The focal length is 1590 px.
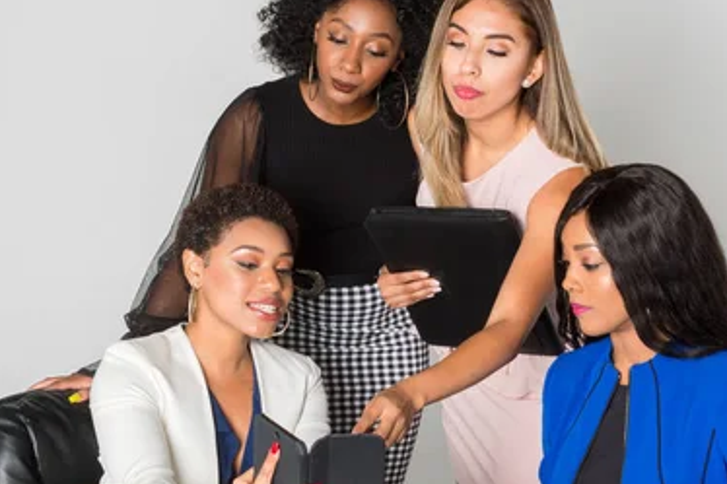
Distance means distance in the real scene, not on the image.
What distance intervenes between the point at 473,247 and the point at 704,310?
0.62 metres

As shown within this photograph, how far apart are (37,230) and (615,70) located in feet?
6.62

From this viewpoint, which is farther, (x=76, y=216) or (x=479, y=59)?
(x=76, y=216)

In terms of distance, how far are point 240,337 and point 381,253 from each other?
558mm

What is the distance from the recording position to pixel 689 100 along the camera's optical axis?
495 centimetres

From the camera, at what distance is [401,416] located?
2.77 metres

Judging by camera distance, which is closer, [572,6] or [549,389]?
[549,389]

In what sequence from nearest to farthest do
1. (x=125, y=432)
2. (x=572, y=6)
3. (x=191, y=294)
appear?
1. (x=125, y=432)
2. (x=191, y=294)
3. (x=572, y=6)

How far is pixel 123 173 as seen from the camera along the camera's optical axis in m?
5.39

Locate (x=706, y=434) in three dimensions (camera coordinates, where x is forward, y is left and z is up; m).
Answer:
(2.64, -0.58, -0.32)

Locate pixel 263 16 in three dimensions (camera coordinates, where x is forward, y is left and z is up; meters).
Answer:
(3.80, 0.24, 0.54)

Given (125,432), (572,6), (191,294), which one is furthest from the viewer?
(572,6)

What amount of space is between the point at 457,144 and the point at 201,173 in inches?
22.8

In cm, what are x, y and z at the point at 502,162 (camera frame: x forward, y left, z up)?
(339, -30, 17)

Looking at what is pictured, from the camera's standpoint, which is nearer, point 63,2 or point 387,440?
point 387,440

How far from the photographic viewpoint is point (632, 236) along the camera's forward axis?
277 cm

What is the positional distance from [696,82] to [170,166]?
1.77m

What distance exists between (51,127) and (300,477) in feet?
10.9

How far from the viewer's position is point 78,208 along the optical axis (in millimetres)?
5418

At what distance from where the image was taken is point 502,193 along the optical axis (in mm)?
3374

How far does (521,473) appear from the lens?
11.5ft

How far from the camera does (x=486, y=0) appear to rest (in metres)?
3.30

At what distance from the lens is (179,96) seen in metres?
5.34
